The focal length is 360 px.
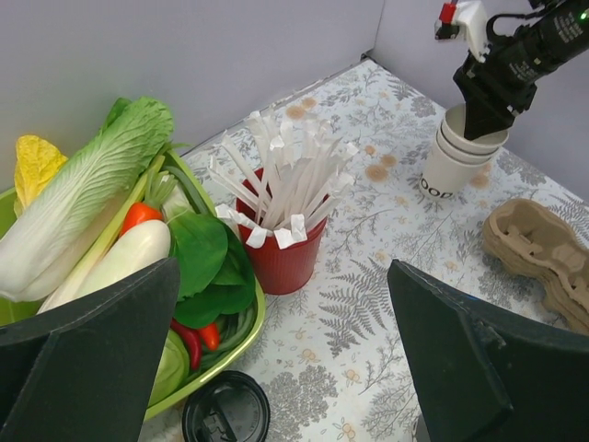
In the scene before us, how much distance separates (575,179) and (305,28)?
564mm

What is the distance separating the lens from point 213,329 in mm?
406

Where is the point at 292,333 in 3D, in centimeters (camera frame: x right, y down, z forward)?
(0.6, 14.4, 47.5)

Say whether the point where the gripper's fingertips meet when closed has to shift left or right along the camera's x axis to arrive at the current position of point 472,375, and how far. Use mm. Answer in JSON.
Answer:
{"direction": "right", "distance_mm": 45}

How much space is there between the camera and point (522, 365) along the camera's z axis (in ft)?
0.216

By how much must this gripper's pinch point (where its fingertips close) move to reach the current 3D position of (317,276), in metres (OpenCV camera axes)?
(0.046, 0.057, 0.373)

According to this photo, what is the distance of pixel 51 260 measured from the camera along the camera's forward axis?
37.4cm

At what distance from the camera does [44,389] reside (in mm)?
68

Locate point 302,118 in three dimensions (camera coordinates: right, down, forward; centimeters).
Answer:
(2.9, -20.5, 69.8)

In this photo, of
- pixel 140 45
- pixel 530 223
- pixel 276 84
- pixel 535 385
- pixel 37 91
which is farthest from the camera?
pixel 276 84

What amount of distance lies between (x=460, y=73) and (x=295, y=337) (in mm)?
397

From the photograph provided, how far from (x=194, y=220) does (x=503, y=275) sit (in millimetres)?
456

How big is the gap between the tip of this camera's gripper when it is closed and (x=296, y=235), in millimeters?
190

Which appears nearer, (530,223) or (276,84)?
(530,223)

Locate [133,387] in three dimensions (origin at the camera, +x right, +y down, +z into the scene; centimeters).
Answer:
(-4.6, 4.9, 10.7)

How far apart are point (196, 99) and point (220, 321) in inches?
14.38

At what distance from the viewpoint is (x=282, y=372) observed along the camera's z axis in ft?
1.472

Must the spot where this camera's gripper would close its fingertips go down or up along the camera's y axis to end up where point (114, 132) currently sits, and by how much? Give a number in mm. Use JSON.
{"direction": "up", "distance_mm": 133}

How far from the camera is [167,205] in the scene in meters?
0.474

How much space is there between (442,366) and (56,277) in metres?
0.409

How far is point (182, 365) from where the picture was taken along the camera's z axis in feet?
1.217

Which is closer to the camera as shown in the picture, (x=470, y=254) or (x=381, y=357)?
(x=381, y=357)

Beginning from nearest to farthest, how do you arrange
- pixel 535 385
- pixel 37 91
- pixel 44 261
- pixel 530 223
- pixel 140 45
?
pixel 535 385, pixel 44 261, pixel 37 91, pixel 140 45, pixel 530 223

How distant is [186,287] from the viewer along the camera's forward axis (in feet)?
1.222

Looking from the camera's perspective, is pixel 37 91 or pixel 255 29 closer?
pixel 37 91

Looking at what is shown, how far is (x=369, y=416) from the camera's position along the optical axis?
0.427 metres

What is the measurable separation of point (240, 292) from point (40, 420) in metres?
0.350
